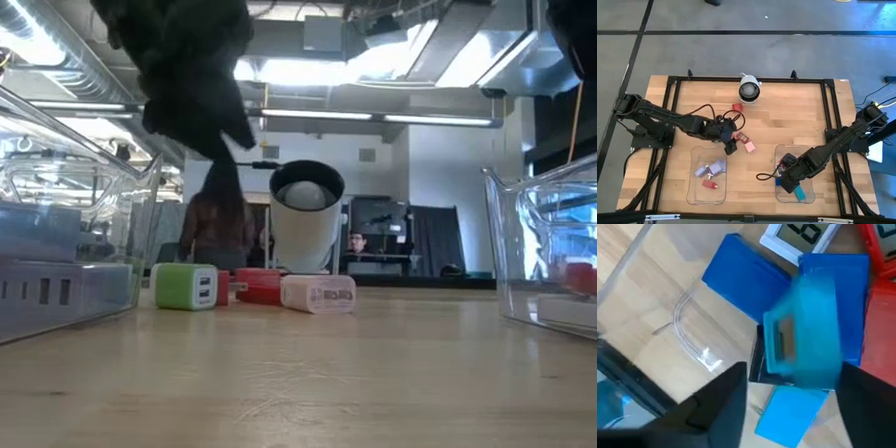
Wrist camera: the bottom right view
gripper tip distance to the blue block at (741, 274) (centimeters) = 7.8
